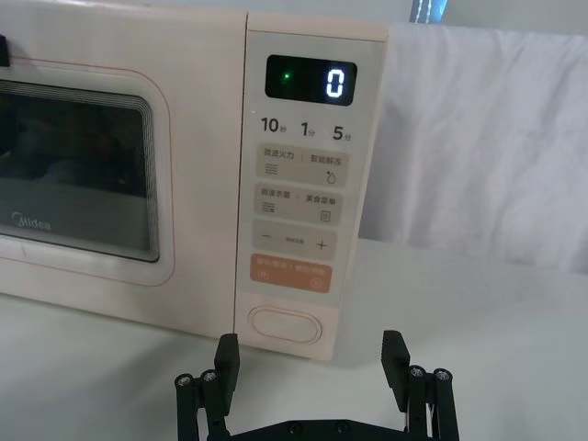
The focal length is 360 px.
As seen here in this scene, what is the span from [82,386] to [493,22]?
0.847 meters

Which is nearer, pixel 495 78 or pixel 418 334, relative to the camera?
pixel 418 334

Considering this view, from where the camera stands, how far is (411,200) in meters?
0.600

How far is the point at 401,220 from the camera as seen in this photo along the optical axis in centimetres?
61.5

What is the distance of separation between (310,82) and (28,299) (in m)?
0.322

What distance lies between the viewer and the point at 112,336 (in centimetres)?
30.3

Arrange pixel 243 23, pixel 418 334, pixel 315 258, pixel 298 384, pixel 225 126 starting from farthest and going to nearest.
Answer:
pixel 418 334 > pixel 298 384 > pixel 315 258 > pixel 225 126 > pixel 243 23

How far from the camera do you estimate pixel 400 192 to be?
1.964 feet

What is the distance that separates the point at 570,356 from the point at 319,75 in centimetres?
36.1

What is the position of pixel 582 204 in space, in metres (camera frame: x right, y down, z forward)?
(0.444, -0.028, 0.549)

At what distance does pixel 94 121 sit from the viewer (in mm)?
249

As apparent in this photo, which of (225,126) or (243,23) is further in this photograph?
(225,126)

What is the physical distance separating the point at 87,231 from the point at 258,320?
15.4cm

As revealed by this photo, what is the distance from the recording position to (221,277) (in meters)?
0.275

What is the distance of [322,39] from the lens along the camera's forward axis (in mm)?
204

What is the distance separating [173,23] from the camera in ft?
0.698

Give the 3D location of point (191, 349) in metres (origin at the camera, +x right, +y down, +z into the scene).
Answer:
(-0.085, 0.106, 0.302)
